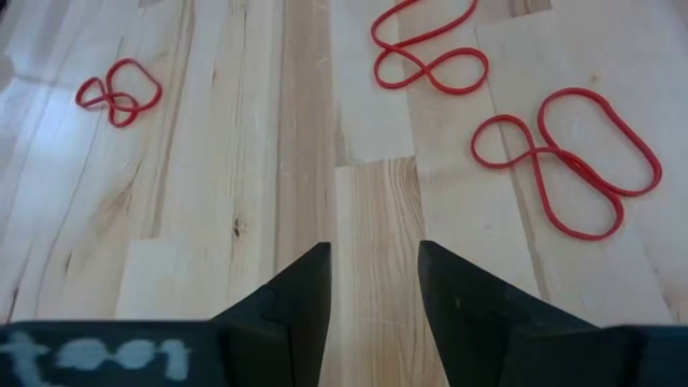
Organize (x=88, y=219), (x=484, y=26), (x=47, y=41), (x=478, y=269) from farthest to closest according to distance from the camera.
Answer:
(x=47, y=41) > (x=88, y=219) > (x=484, y=26) > (x=478, y=269)

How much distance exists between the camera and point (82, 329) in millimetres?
36

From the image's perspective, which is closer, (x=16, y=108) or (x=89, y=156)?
(x=89, y=156)

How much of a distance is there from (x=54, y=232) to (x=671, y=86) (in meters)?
0.36

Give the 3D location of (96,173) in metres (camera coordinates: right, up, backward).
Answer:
(-0.175, 0.016, -0.241)

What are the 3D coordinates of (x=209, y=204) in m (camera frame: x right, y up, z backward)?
(-0.082, -0.005, -0.207)

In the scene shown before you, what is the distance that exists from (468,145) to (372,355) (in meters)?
0.11

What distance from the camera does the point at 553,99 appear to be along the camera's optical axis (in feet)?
0.58

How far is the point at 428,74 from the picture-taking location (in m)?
0.20

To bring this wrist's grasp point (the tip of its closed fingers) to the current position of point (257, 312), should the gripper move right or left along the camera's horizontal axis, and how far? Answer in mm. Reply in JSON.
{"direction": "left", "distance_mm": 26}

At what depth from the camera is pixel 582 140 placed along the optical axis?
166 mm

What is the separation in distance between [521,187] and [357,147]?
0.283 feet

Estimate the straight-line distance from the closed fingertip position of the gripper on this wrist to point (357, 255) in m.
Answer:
0.07

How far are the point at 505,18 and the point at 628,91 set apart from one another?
0.08m

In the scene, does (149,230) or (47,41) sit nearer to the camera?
(149,230)

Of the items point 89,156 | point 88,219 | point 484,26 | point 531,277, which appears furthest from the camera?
point 89,156

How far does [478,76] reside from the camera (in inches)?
7.59

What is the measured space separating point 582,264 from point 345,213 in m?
0.11

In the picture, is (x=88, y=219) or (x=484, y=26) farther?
(x=88, y=219)

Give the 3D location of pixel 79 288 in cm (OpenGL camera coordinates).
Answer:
(-16.2, -5.6, -20.9)

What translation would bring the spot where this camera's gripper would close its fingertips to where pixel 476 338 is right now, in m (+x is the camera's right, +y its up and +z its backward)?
(0.016, -0.010, 0.039)

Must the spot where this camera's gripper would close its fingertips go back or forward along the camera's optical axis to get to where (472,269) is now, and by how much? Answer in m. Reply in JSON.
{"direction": "back", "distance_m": 0.025}

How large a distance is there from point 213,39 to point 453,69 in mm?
181

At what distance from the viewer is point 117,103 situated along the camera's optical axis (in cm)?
26.4

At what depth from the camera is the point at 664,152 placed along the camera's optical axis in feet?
0.51

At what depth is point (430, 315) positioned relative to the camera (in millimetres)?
97

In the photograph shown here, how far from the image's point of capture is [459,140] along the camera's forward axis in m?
0.18
